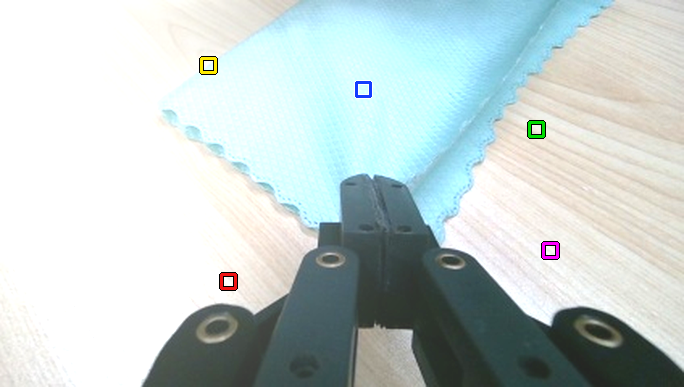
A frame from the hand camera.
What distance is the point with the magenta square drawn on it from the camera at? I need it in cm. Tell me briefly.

12.0 cm or so.

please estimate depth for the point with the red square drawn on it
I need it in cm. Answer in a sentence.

It's roughly 11.3 cm from the lens.

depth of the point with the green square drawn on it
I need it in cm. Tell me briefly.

Estimated at 14.9 cm.

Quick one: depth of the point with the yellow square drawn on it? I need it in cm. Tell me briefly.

Somewhere near 16.2 cm.

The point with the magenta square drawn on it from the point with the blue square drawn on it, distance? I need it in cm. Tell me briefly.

roughly 9.8 cm

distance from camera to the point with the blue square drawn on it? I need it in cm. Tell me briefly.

15.6 cm from the camera.

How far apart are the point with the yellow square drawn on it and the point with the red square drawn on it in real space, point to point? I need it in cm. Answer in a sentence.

I get 10.4 cm.

